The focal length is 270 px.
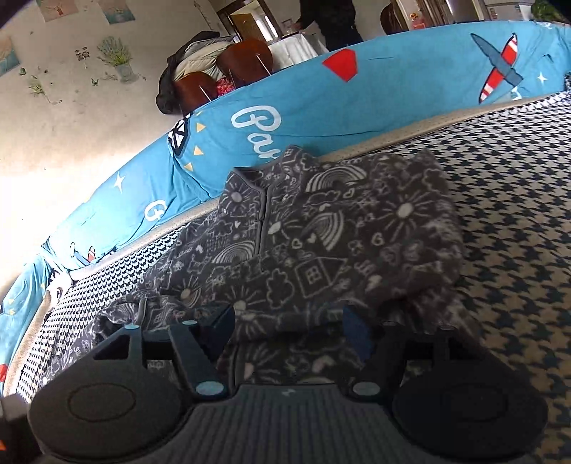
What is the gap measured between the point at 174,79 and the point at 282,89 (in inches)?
58.07

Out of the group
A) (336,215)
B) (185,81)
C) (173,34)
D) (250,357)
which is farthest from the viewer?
(173,34)

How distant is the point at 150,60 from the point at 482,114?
213.0cm

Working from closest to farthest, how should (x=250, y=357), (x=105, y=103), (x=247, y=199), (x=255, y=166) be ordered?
(x=250, y=357) → (x=247, y=199) → (x=255, y=166) → (x=105, y=103)

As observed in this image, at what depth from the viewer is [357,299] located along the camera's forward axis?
6.77 inches

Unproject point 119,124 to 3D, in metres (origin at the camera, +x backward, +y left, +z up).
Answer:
(-1.261, 1.030, 0.757)

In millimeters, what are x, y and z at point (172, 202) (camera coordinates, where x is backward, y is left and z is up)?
(-502, 234, 93)

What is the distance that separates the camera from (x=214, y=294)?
0.273 meters

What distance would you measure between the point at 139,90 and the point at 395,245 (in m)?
1.940

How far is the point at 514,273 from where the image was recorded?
149mm

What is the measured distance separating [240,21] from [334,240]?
428.1cm

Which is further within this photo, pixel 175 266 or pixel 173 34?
pixel 173 34

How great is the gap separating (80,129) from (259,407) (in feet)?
5.395

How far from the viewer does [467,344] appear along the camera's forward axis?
6.8 centimetres

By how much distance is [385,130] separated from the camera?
1.237 feet

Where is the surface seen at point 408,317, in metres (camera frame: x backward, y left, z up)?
(-0.167, -0.084, -0.048)

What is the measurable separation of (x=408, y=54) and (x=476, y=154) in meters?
0.213

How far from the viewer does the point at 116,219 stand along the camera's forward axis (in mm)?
552

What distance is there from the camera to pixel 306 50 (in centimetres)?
147.7

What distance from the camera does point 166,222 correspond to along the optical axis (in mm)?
511

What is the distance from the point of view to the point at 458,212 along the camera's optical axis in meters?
0.219

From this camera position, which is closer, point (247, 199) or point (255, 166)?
point (247, 199)

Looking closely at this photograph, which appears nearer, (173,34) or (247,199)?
(247,199)
